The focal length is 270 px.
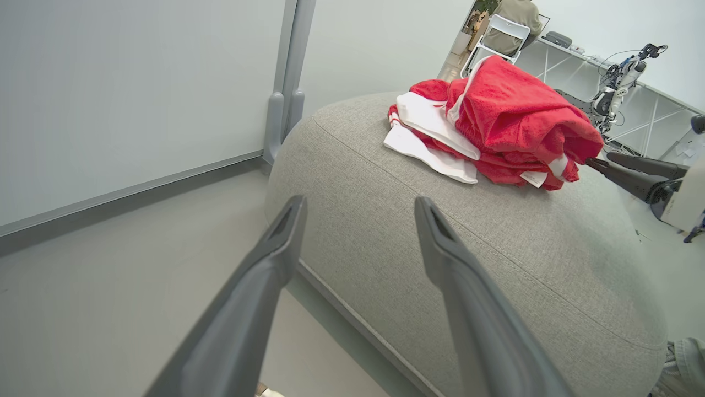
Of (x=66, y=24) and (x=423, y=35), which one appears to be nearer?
(x=66, y=24)

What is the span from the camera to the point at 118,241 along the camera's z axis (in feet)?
1.579

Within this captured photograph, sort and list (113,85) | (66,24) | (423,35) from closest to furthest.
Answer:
(66,24)
(113,85)
(423,35)

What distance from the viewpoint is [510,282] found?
274 mm

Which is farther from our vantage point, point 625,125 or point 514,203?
point 625,125

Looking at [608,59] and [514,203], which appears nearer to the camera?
[514,203]

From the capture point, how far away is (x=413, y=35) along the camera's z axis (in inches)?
37.76

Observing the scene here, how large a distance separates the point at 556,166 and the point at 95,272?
70.1 centimetres

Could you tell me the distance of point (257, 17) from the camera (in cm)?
49.6

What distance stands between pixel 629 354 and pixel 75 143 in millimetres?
740

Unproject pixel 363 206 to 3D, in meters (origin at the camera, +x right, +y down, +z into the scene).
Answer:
(0.014, 0.020, 0.337)

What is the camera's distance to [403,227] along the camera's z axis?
316 mm

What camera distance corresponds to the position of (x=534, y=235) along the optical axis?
293 mm

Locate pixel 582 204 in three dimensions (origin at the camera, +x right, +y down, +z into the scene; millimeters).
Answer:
(323, 19, 367)

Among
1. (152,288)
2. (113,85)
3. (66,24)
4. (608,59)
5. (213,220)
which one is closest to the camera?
(66,24)

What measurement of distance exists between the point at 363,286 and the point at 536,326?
20.0 centimetres

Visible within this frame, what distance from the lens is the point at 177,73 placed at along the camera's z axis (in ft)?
1.459

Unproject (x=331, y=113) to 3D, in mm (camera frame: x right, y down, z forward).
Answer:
(-32, -116, 404)

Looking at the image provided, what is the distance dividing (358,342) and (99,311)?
420mm

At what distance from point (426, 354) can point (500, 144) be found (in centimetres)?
27.2

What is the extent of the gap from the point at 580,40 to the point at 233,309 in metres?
4.067

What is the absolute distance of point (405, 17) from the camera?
33.58 inches

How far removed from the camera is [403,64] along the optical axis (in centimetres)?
102.9
